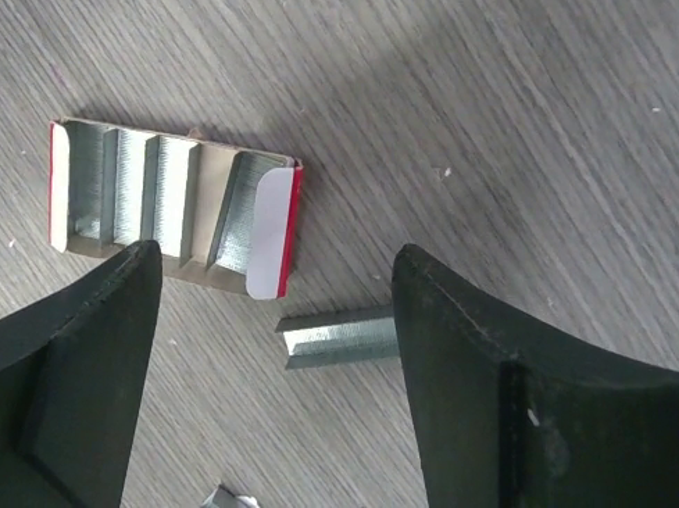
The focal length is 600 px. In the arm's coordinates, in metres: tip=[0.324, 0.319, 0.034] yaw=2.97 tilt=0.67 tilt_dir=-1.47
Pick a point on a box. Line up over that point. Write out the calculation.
Box: at (195, 195)
Spot straight below the gripper: (286, 233)
Error right in the picture: about -0.028 m
Error up in the picture: about 0.008 m
Picture right, in the arm's axes = (cos(yaw), sin(yaw)) = (cos(2.97), sin(2.97)) = (-0.985, 0.171)
Picture up, in the arm's axes = (-sin(yaw), cos(yaw)) = (-0.171, -0.985)
Move = error right * picture right + error up * picture up = -0.028 * (-0.985, 0.171) + 0.008 * (-0.171, -0.985) = (0.026, -0.013) m
New position = tip + move = (0.324, 0.319) + (0.026, -0.013) = (0.350, 0.306) m
Length of the move = sqrt(0.026^2 + (-0.013)^2) = 0.029 m
Lined up already (within 0.02 m)? 0.029 >= 0.02, so no
